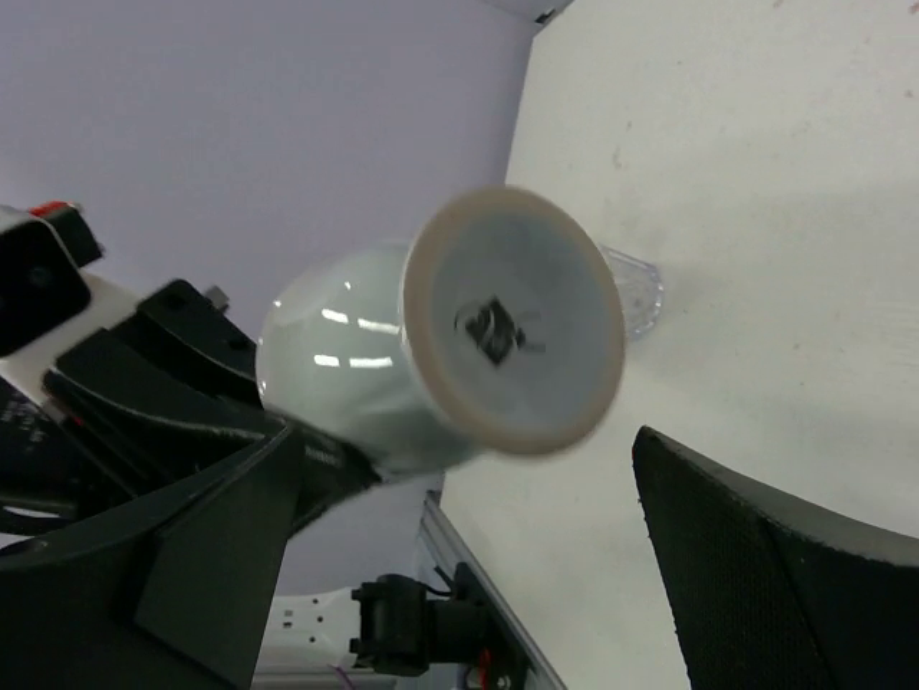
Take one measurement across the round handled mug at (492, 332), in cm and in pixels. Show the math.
Physical size ~ 9.5 cm
Opposite edges: (306, 423), (611, 275)
Size in the image = sqrt((611 - 306)**2 + (423 - 275)**2) = 339 px
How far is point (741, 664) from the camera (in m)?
0.089
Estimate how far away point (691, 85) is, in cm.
44.6
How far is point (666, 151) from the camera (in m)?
0.462
